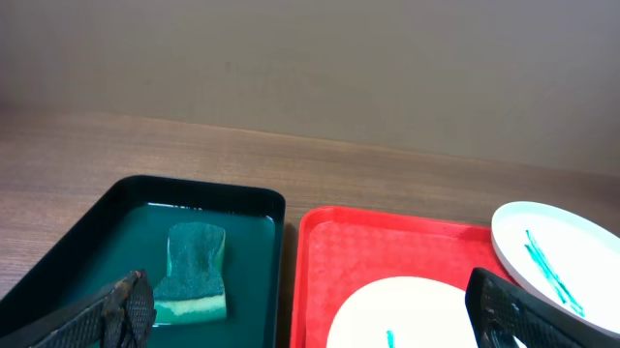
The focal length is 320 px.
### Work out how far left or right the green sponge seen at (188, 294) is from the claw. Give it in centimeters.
left 9.4 centimeters

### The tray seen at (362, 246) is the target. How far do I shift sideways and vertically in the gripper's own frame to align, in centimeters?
right 6.0 centimeters; down 16.2 centimeters

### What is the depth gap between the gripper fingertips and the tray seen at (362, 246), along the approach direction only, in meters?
0.220 meters

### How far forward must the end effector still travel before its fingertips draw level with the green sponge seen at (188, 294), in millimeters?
106 millimeters

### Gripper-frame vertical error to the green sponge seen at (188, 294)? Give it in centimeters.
down 11.8 centimeters

